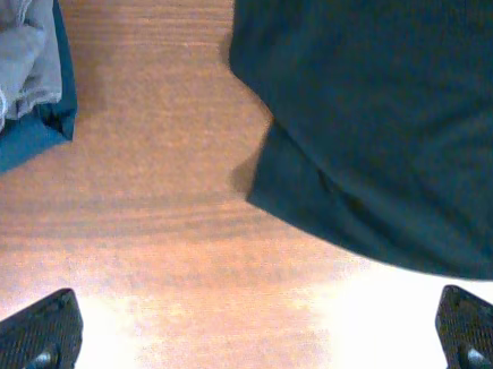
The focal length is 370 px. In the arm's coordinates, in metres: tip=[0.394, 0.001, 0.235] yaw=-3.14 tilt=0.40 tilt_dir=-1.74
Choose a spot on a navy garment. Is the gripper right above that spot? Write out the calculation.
Navy garment: at (42, 129)
Where the gripper would land: (240, 197)
Offset right in the picture ≈ -0.151 m
Offset up in the picture ≈ 0.056 m
Picture right, in the arm's axes = (cos(yaw), sin(yaw)) = (cos(-3.14), sin(-3.14)) = (-1.000, -0.002)
Picture up, in the arm's axes = (-sin(yaw), cos(yaw)) = (0.002, -1.000)
Move = offset right · picture right + offset up · picture up = -0.151 · (-1.000, -0.002) + 0.056 · (0.002, -1.000) = (0.151, -0.056) m
Target = tip + move = (0.394, 0.001) + (0.151, -0.056) = (0.545, -0.055) m
Distance to move = √(0.151² + (-0.056)²) = 0.161 m
Lined up (within 0.02 m)? 0.161 ≥ 0.02, so no
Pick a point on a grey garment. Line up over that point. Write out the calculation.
Grey garment: at (9, 82)
Where the gripper would land: (240, 197)
Offset right in the picture ≈ -0.152 m
Offset up in the picture ≈ 0.084 m
Picture right, in the arm's axes = (cos(yaw), sin(yaw)) = (cos(-3.14), sin(-3.14)) = (-1.000, -0.002)
Picture up, in the arm's axes = (-sin(yaw), cos(yaw)) = (0.002, -1.000)
Move = offset right · picture right + offset up · picture up = -0.152 · (-1.000, -0.002) + 0.084 · (0.002, -1.000) = (0.152, -0.084) m
Target = tip + move = (0.394, 0.001) + (0.152, -0.084) = (0.546, -0.083) m
Distance to move = √(0.152² + (-0.084)²) = 0.174 m
Lined up before moving (within 0.02 m)? 0.174 ≥ 0.02, so no
